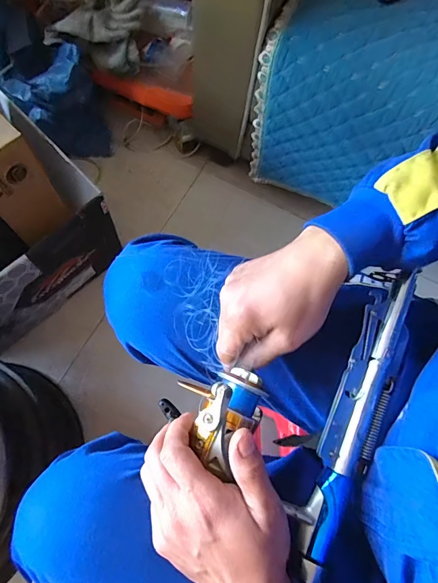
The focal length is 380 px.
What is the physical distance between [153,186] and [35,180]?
16.79 inches

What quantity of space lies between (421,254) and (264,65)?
1.569ft

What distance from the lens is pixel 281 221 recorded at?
97.6 centimetres

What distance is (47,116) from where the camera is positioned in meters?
0.825

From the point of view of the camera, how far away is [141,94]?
34.42 inches

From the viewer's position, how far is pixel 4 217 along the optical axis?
22.80 inches

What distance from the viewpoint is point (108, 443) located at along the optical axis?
35.9 centimetres

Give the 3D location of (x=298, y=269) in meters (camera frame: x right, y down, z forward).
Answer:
(0.059, -0.016, 0.297)

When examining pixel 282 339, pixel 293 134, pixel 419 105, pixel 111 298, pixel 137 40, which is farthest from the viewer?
pixel 137 40

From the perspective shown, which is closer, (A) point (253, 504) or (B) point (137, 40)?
(A) point (253, 504)

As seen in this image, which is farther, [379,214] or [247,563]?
[379,214]

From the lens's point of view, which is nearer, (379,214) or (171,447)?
(171,447)

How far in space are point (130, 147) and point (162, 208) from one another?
18.0 cm

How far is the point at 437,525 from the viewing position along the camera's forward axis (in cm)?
22.7

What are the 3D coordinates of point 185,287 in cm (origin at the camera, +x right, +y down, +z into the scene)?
(-3.4, -0.4, 36.5)

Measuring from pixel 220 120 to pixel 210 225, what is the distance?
0.258m

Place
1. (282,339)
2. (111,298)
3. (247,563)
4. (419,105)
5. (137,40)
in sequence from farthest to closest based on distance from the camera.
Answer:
(137,40), (419,105), (111,298), (282,339), (247,563)

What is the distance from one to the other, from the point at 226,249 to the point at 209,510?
0.785 meters

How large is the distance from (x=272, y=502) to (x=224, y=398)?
7.4 centimetres

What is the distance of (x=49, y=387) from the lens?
0.748 metres

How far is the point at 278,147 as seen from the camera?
775 millimetres

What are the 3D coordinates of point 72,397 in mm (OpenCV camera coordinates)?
(-313, 225, 770)

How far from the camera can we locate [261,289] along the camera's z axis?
295 millimetres
